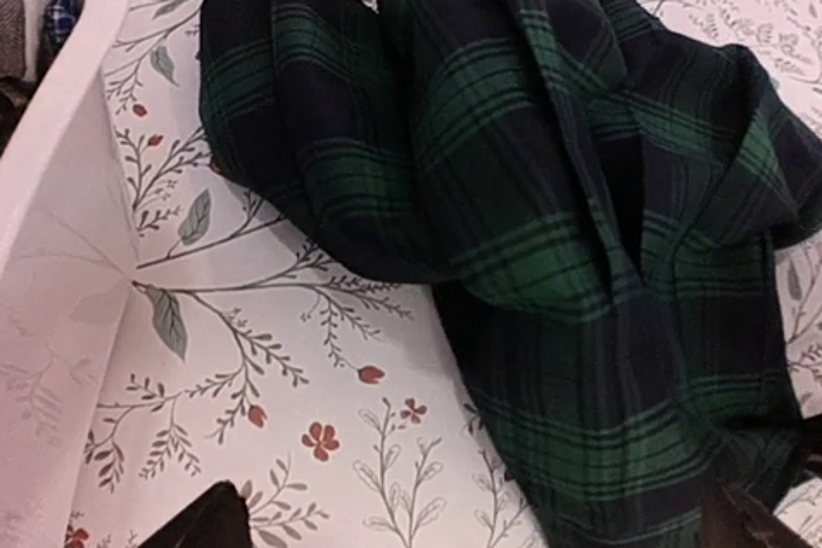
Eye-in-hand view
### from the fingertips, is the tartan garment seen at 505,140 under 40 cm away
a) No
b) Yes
b

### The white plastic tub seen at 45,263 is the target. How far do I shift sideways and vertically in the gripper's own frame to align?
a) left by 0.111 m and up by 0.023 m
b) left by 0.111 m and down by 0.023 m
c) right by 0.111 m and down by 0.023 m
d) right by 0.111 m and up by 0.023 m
a

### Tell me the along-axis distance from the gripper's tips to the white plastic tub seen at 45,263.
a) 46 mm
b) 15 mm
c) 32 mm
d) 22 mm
a

